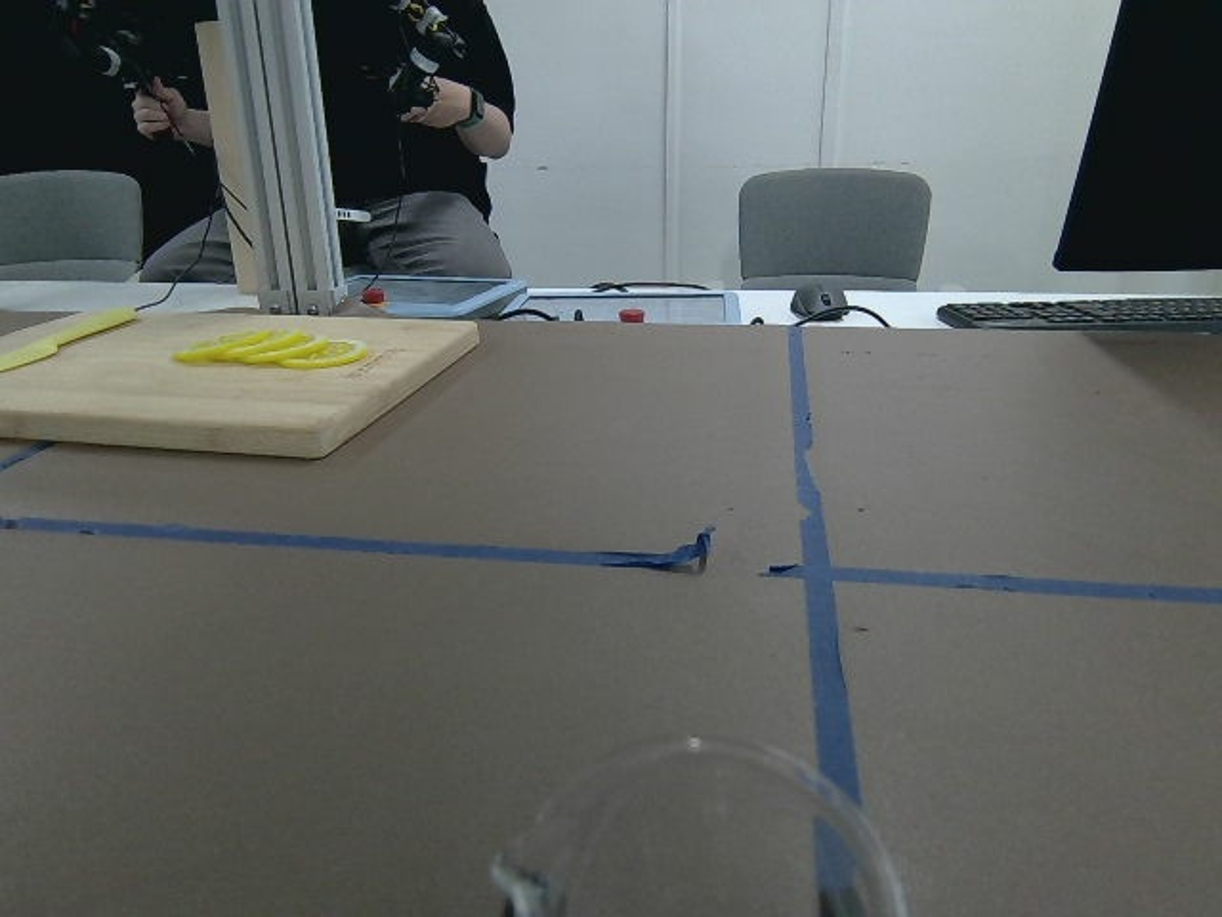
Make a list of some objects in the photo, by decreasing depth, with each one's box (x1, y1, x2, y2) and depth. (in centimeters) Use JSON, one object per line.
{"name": "gray office chair", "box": [739, 168, 932, 290], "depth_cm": 208.9}
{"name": "black monitor", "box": [1052, 0, 1222, 271], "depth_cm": 68.3}
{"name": "yellow knife", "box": [0, 308, 136, 373], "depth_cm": 57.5}
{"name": "yellow lemon slice", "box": [279, 340, 369, 369], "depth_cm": 55.5}
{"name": "yellow lemon slice", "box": [214, 331, 313, 361], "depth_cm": 55.5}
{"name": "yellow lemon slice", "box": [239, 336, 332, 365], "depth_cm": 55.2}
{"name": "yellow lemon slice", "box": [174, 331, 273, 363], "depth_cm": 55.0}
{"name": "wooden cutting board", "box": [0, 313, 479, 458], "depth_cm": 50.8}

